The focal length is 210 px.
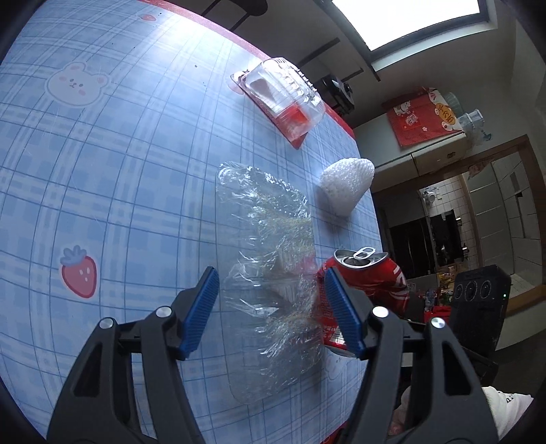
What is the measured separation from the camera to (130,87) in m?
0.124

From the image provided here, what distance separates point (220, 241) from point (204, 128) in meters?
0.105

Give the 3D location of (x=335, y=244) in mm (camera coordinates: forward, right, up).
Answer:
(282, 86, -35)

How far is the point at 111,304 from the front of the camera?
8.8cm

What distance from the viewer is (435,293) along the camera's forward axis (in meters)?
2.042

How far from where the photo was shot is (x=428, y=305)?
80.13 inches

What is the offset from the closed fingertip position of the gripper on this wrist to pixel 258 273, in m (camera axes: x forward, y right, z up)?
(0.039, -0.012, -0.010)

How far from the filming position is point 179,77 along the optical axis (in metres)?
0.165

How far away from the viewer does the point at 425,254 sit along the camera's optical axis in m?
2.649

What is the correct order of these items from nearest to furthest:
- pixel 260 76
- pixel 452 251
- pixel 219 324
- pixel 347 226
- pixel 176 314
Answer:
pixel 176 314
pixel 219 324
pixel 260 76
pixel 347 226
pixel 452 251

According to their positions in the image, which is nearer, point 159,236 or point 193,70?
point 159,236

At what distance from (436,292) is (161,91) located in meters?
3.180

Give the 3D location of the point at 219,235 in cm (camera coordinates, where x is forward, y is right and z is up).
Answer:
(15.9, -4.2, -1.2)

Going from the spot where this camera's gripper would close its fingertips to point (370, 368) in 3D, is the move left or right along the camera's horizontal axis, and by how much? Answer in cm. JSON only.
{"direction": "right", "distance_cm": 3.1}

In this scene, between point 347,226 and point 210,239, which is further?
point 347,226

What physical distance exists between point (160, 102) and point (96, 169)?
0.086 m

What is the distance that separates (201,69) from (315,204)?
224mm

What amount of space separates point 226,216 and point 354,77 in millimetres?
1591

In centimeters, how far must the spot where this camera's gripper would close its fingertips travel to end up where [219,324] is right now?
5.7

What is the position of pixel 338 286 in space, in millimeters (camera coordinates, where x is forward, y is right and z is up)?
(97, 32, -33)

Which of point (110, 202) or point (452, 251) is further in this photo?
point (452, 251)

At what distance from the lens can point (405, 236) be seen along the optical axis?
9.567 ft

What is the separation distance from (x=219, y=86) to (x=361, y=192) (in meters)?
0.237

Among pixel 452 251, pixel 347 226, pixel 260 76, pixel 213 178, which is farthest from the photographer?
pixel 452 251

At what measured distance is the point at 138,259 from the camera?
0.109 metres

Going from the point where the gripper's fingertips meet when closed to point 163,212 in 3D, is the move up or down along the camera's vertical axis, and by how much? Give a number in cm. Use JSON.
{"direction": "up", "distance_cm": 4.0}

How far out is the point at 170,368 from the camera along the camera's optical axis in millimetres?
47
